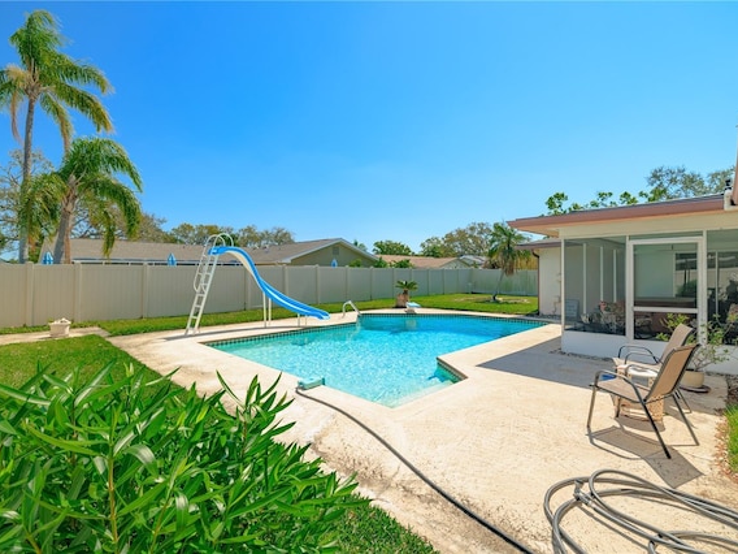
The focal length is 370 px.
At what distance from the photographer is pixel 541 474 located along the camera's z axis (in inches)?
133

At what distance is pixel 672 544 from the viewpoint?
243 centimetres

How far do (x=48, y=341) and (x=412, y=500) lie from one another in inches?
395

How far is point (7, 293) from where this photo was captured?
10961mm

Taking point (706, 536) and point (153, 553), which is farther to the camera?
point (706, 536)

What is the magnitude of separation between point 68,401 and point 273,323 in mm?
12382

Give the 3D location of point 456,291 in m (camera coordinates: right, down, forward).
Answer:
(6.34, 1.11, 27.30)

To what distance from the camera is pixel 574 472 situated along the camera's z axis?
3.38m

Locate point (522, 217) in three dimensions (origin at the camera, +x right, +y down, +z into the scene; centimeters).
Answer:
(342, -131, 842)

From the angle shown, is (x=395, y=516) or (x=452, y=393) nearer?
(x=395, y=516)

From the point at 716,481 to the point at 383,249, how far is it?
51893 millimetres

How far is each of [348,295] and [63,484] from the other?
767 inches

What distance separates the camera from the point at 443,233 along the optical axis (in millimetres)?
57290

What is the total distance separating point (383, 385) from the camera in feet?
23.7

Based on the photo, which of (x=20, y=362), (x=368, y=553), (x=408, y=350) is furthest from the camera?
(x=408, y=350)

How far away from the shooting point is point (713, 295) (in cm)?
726

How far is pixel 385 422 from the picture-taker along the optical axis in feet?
14.8

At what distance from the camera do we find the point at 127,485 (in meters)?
1.22

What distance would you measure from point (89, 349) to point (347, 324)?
25.5 feet

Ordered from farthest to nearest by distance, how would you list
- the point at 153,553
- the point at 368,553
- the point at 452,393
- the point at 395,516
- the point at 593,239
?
the point at 593,239
the point at 452,393
the point at 395,516
the point at 368,553
the point at 153,553

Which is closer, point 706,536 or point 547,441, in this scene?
point 706,536

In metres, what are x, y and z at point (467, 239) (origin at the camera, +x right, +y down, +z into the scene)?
(14.24, -5.34, 54.85)

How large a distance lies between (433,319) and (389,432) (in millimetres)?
11254
